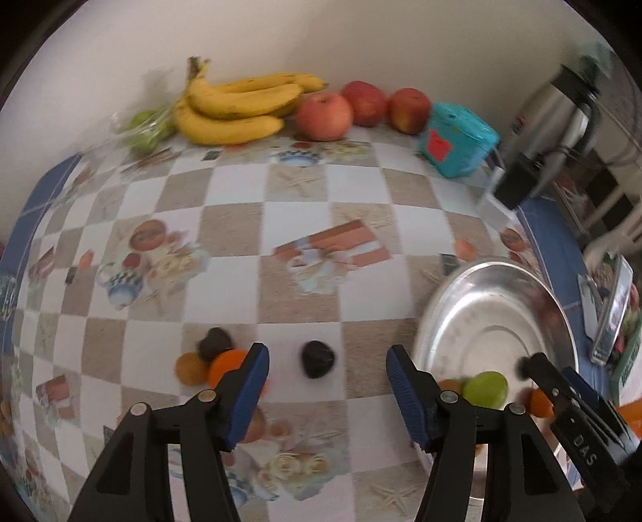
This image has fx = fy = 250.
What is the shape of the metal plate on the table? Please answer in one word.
Round
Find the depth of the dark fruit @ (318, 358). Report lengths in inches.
Roughly 6.4 inches.
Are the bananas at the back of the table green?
No, the bananas are yellow.
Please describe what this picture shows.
Two black grippers with blue tips reach over a table with a checkered covering, on which there are various fruits, a teal box and a metal plate.
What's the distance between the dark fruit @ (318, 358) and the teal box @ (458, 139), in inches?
They're about 11.3 inches apart.
